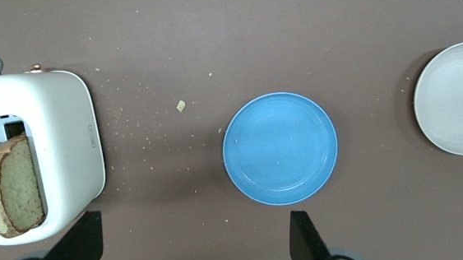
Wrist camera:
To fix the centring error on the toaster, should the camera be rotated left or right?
Left
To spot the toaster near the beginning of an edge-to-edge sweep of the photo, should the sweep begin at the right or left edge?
Left
